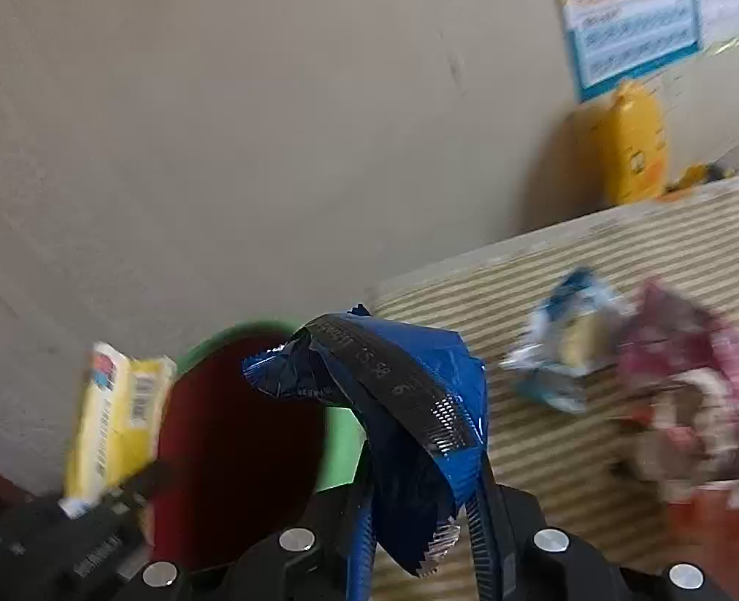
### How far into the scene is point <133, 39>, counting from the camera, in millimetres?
337 millimetres

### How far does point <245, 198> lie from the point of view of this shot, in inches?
19.1 inches

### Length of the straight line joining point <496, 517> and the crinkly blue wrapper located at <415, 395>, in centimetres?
3.1 centimetres

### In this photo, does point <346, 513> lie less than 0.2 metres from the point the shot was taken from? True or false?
true

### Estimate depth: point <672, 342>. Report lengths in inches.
8.8 inches

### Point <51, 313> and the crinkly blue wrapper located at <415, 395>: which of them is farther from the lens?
point <51, 313>

